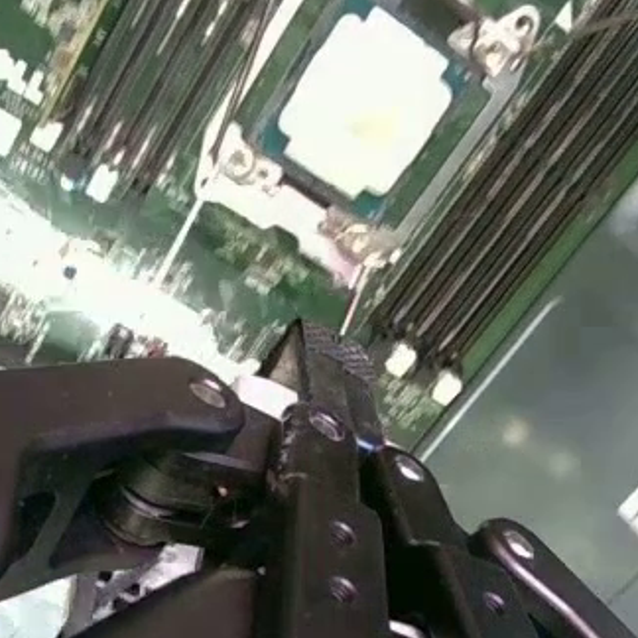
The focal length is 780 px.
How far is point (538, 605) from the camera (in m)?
0.113
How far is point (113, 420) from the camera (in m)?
0.099
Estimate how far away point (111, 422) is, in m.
0.099
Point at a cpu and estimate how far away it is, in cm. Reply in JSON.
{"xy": [365, 95], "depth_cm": 24.2}
